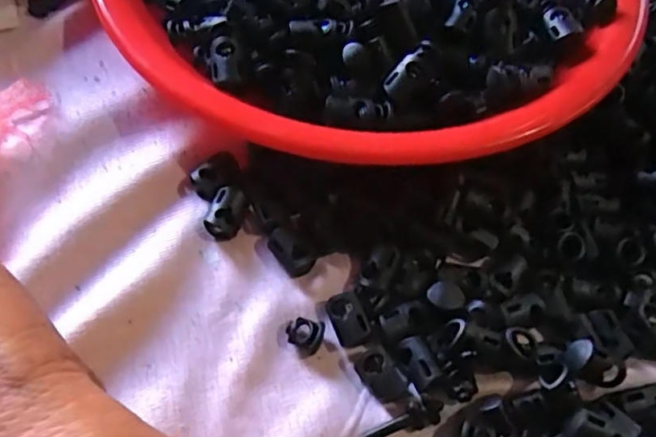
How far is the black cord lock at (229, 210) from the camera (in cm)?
24.4
